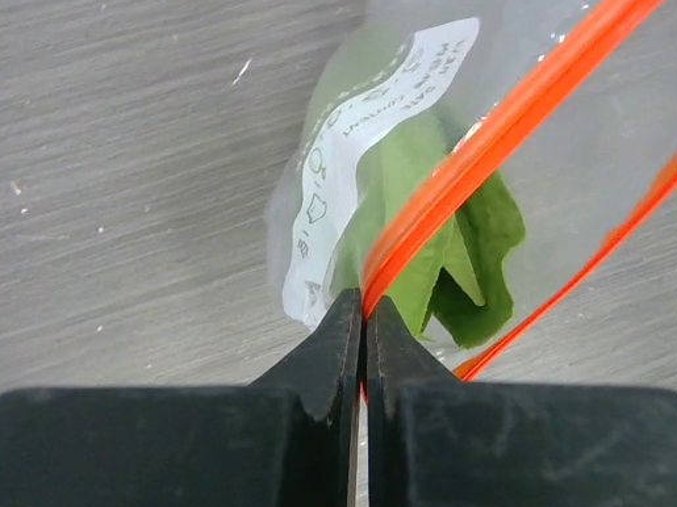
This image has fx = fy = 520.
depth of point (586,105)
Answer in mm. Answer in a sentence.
Point (586,105) is at a depth of 418 millimeters.

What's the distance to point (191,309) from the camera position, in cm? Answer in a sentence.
The range from the camera to point (191,309) is 40 centimeters.

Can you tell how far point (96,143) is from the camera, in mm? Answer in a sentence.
Relative to the camera, point (96,143) sits at a depth of 389 millimeters.

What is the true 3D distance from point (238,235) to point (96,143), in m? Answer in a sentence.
The estimated distance from point (96,143) to point (238,235) is 0.12 meters.

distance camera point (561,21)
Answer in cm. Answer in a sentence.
In this image, the depth of point (561,21) is roughly 41 centimeters.

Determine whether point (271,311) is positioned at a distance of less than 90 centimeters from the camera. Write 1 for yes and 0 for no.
1

